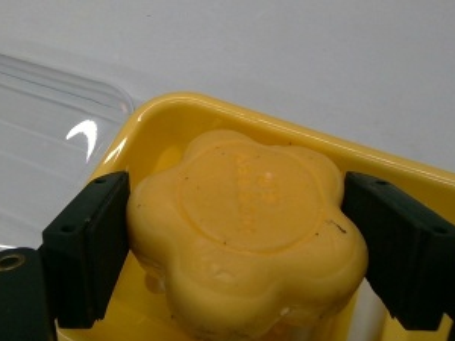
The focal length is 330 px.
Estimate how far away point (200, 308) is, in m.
0.078
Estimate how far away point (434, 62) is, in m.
0.165
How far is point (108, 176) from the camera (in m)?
0.088
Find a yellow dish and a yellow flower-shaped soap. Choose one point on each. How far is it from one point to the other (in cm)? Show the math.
Yellow dish: at (434, 188), depth ≈ 10.1 cm
Yellow flower-shaped soap: at (246, 228), depth ≈ 8.5 cm
Offset across the image ≈ 6.1 cm
Depth offset = 10.1 - 8.5 = 1.6 cm
Straight-line distance = √(offset across the image² + depth offset²) = √(6.1² + 1.6²) = 6.3 cm
